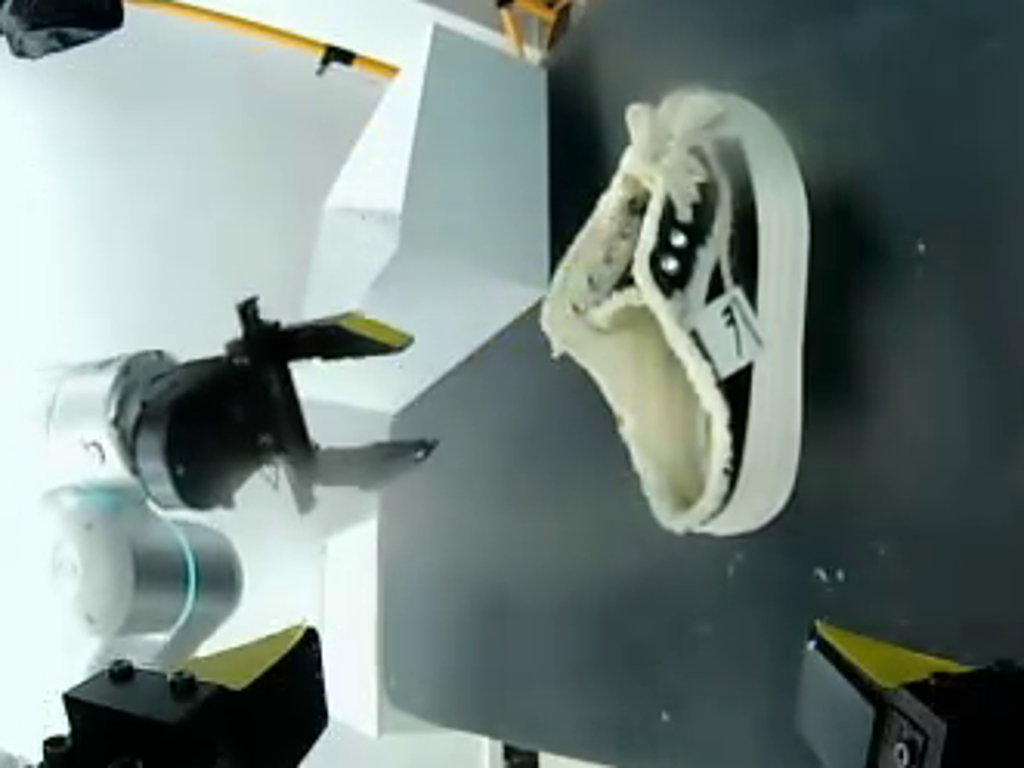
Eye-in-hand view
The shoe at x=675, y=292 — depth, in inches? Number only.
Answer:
11.6
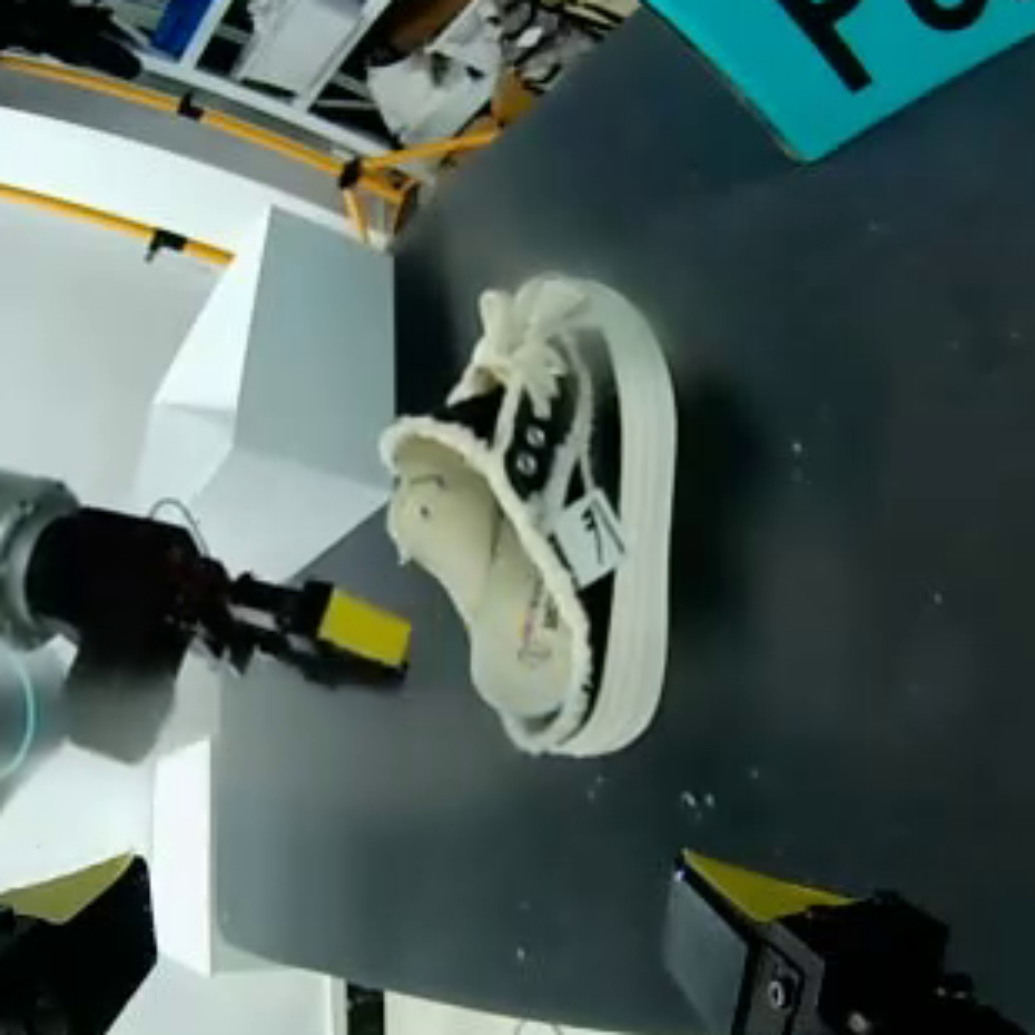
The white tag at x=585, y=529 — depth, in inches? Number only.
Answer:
11.9
